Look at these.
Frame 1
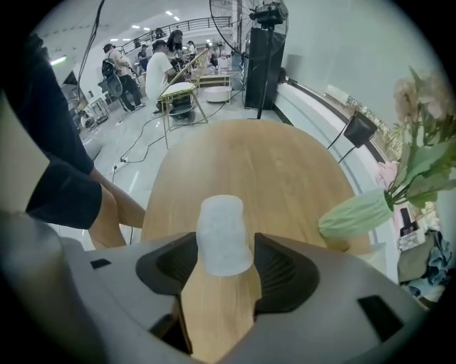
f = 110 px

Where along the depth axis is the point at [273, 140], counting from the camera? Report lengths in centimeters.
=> 27.9
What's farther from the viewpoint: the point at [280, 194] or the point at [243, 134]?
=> point at [243, 134]
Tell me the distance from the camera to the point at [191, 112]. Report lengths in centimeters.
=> 132.4
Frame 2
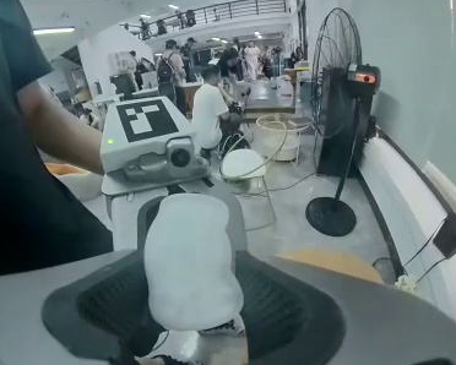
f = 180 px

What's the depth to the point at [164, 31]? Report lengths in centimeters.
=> 447.9
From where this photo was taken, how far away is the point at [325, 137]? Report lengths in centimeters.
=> 170.0
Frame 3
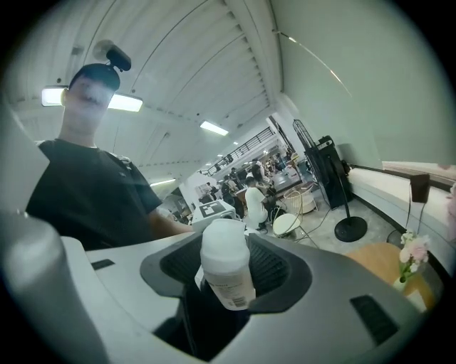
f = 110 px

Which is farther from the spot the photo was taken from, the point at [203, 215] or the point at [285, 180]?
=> point at [285, 180]
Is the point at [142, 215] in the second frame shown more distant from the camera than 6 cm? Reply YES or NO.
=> YES
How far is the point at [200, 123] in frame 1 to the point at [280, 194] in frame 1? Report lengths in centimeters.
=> 126.9
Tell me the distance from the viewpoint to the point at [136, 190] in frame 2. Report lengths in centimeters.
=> 15.0
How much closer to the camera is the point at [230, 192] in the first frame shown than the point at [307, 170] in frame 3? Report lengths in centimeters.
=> 196.2
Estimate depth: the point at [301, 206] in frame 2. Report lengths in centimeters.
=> 161.6
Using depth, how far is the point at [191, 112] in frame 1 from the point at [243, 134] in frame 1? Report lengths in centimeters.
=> 143.5
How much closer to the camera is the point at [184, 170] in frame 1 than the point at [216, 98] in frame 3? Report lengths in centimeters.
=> 173.2
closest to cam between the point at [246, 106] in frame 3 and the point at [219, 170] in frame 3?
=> point at [246, 106] in frame 3
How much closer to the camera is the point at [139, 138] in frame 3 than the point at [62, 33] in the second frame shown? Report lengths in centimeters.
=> 36.2
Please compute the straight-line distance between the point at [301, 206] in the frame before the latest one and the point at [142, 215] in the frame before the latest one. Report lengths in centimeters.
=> 164.8
